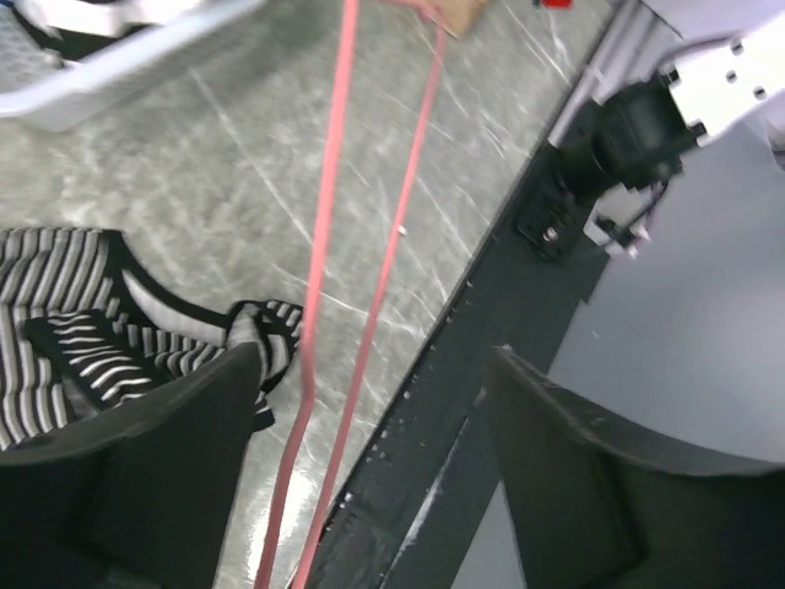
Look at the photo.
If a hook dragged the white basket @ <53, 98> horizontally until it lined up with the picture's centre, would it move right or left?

Right

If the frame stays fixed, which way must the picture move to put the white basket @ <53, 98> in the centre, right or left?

Right

